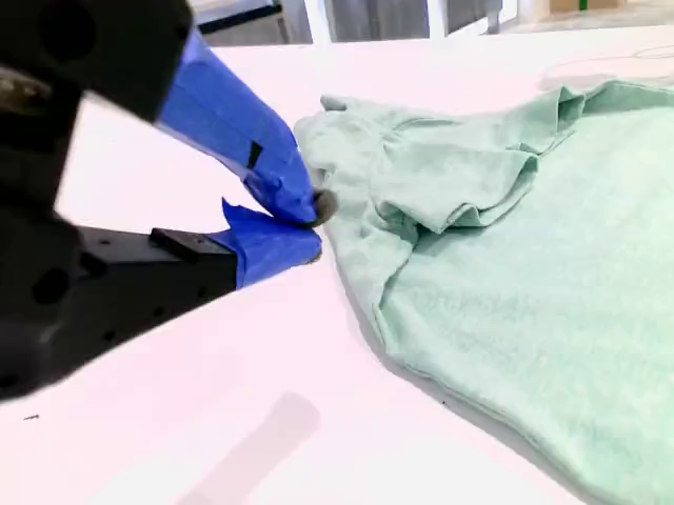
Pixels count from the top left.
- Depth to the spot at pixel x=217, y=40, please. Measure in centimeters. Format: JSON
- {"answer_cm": 81.7}
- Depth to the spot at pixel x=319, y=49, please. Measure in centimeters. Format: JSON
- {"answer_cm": 41.8}
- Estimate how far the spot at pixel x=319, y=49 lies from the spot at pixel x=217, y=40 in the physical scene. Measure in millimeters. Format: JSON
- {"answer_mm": 496}
